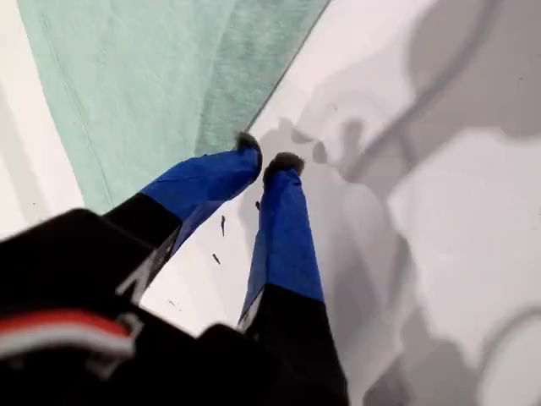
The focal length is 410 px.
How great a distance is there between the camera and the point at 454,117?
15.0 centimetres

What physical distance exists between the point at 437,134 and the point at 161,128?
132 mm

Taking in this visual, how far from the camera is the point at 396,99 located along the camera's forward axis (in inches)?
6.22

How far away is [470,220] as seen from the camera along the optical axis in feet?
0.516

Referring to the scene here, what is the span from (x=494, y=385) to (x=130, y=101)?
0.215 meters

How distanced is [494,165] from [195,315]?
0.581ft

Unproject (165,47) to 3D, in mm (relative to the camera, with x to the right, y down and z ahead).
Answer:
(-49, -73, 197)

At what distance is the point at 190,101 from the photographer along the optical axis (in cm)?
19.9

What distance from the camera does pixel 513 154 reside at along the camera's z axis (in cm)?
14.3

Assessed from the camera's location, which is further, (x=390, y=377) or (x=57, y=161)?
(x=57, y=161)

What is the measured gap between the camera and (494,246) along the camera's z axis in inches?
6.12

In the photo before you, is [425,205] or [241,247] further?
[241,247]

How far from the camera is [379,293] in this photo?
0.185 metres

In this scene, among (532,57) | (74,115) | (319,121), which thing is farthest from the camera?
(74,115)

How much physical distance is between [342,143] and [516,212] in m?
0.068

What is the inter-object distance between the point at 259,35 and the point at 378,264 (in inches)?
4.30

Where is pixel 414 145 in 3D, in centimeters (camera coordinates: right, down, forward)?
(5.6, -2.2, 15.9)

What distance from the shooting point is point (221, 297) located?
23.2 centimetres

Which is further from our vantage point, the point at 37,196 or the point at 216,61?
the point at 37,196

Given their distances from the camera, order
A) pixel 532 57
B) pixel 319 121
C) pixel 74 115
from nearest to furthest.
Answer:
pixel 532 57 < pixel 319 121 < pixel 74 115

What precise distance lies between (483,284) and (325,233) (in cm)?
6.6

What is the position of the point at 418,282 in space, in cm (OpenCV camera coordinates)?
(6.3, 3.3, 17.5)

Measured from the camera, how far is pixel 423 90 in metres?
0.152
